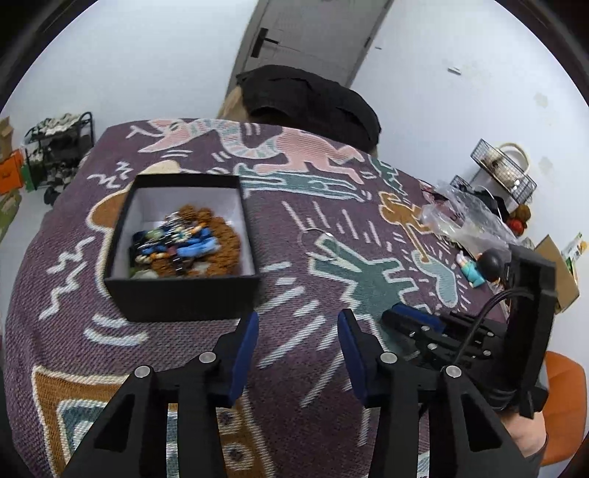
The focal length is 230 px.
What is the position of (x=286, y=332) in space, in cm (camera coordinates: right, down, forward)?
(-0.8, 6.4, 18.3)

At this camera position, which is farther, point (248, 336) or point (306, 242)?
point (306, 242)

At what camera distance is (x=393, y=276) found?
27.7 cm

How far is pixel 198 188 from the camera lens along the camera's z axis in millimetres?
194

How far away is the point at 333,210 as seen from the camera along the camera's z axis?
0.33 meters

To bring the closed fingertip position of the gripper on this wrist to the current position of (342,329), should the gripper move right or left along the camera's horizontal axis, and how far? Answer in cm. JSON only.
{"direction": "right", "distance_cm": 2.3}

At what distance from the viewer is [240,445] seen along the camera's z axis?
0.11 meters

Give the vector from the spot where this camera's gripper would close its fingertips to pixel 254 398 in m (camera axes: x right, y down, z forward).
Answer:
(-0.030, 0.068, 0.007)

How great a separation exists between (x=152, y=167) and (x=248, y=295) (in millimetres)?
256

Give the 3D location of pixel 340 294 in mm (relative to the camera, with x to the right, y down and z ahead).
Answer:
(45, 40, 228)

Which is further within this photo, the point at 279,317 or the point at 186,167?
the point at 186,167

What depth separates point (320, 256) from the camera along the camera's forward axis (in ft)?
0.84

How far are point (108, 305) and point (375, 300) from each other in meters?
0.27

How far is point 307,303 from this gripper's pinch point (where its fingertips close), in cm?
7.9

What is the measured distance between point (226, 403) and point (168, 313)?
0.10m

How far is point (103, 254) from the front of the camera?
0.16 metres

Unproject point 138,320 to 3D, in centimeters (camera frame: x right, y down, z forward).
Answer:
(-12.0, 4.9, 13.7)

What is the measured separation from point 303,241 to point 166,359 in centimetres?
19.0

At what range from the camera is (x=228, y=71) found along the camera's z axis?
1.09 m

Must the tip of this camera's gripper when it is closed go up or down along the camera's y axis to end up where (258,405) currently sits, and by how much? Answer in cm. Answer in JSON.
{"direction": "down", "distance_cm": 7.2}

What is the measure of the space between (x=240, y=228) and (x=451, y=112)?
1.19 meters

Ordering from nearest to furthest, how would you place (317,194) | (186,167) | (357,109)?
(186,167)
(317,194)
(357,109)

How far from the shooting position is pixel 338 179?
15.94 inches

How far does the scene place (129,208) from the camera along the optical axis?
14.9 cm

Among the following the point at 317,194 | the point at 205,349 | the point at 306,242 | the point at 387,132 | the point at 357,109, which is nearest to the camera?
the point at 205,349

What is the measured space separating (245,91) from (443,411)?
2.204 ft
